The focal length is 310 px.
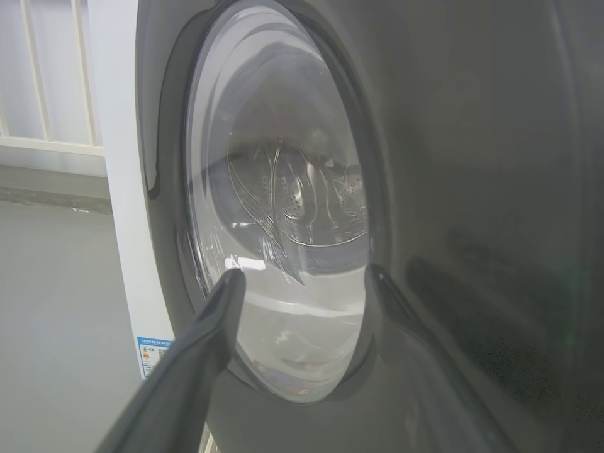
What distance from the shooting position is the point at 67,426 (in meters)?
0.52

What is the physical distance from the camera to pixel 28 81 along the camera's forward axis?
1.18 m

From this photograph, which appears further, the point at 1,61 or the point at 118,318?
the point at 1,61

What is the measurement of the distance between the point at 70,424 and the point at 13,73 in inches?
51.27

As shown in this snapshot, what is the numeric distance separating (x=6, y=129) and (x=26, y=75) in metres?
0.25

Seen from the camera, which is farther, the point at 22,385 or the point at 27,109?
the point at 27,109

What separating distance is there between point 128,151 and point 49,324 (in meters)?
0.59

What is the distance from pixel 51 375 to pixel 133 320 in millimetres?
260

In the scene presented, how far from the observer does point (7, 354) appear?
63.9 centimetres

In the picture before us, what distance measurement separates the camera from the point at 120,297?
2.775ft

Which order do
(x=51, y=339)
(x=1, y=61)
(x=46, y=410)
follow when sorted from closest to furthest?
1. (x=46, y=410)
2. (x=51, y=339)
3. (x=1, y=61)

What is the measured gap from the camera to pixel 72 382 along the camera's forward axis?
601 millimetres

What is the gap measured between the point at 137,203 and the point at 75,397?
1.394 feet

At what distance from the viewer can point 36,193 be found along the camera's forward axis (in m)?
1.26

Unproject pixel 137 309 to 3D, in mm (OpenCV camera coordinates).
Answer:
(-279, 141, 529)

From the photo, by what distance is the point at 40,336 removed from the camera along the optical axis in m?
0.70

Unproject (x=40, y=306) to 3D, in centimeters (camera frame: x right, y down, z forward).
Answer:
(-66.3, 20.3, 78.2)

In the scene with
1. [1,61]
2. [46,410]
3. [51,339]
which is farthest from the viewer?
[1,61]

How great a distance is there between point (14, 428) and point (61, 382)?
10.2cm

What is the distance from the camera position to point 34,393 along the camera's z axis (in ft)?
1.87

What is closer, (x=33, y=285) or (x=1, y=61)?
(x=33, y=285)

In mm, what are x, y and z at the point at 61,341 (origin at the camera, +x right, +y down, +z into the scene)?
(-540, 260, 691)

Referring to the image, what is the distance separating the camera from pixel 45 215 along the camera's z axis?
3.996 ft
